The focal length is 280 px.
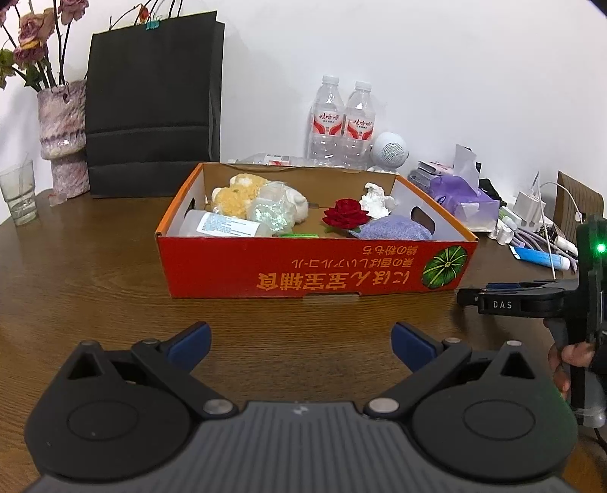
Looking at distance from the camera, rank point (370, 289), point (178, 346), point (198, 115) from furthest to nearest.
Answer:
point (198, 115) → point (370, 289) → point (178, 346)

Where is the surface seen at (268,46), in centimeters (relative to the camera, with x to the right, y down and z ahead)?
(-6.7, -41.0, 44.4)

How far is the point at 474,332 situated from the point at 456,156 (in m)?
0.384

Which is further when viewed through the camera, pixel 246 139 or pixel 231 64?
pixel 246 139

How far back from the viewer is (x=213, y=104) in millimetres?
425

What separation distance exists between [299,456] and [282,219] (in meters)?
0.296

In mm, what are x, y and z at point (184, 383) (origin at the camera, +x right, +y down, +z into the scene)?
(-32, 36, 68)

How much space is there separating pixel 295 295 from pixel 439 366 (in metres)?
0.205

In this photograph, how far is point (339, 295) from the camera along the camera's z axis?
288 millimetres

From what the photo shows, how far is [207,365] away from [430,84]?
0.676m

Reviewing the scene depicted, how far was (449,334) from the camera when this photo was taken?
25.3 cm

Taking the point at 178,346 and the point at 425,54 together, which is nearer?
the point at 178,346

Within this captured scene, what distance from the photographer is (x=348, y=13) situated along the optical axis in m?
0.414

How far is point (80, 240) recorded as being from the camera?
319 mm

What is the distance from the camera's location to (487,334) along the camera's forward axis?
0.254 m

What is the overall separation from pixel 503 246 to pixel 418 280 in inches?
12.09

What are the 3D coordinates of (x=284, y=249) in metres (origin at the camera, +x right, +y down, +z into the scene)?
(-0.015, -0.004, 0.240)

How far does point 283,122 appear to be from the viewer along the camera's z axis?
54.0 cm

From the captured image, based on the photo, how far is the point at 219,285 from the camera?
0.254 metres

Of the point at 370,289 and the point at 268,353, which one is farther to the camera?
the point at 370,289

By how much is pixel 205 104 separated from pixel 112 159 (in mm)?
202

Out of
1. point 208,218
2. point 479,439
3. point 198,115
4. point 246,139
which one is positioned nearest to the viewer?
point 479,439

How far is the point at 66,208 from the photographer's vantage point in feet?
1.307
